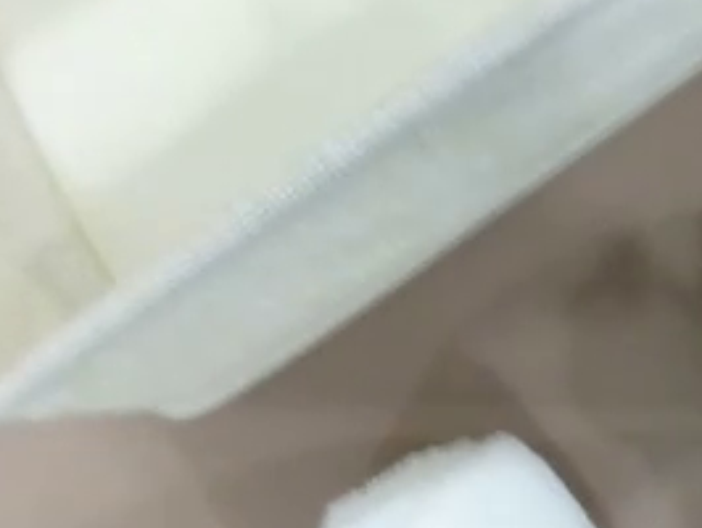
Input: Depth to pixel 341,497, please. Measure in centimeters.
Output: about 28.9 centimeters
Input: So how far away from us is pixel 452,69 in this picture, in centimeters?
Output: about 15.4 centimeters
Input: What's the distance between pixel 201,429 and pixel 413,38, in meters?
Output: about 0.138 meters
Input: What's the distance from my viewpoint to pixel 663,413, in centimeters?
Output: about 27.6 centimeters
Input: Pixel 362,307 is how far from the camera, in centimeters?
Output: about 29.2 centimeters
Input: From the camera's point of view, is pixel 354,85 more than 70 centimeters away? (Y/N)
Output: N
